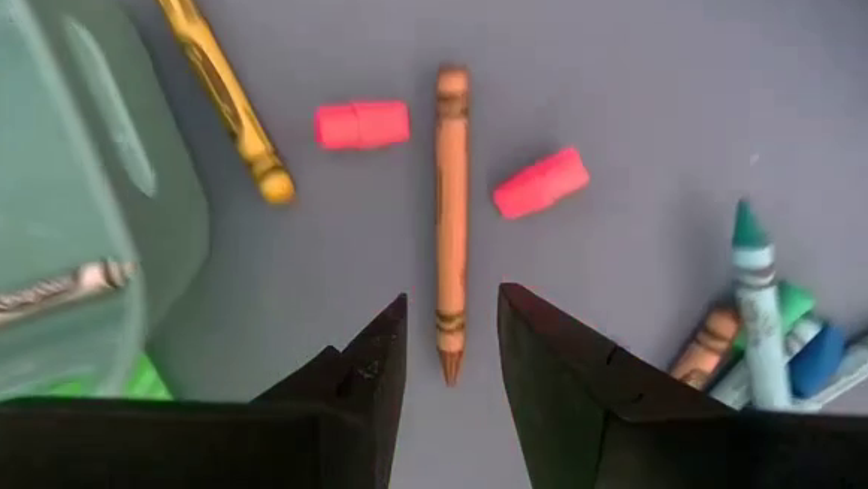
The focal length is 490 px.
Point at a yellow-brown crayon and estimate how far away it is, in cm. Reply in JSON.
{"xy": [453, 75], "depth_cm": 12.6}
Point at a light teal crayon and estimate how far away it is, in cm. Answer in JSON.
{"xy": [755, 259], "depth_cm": 12.9}
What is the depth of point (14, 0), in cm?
7.3
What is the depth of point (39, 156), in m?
0.133
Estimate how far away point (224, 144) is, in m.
0.135
